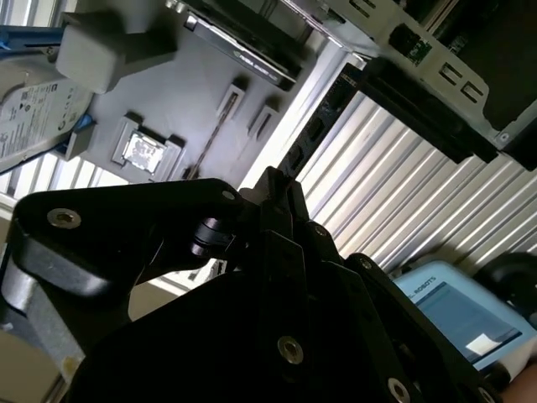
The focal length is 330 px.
<question>What width must the gripper clear to close on the square silver processor chip at column 144, row 153? Answer in inches. Answer in a sentence.</question>
<answer>Width-wise, the square silver processor chip at column 144, row 153 comes in at 1.4 inches.</answer>
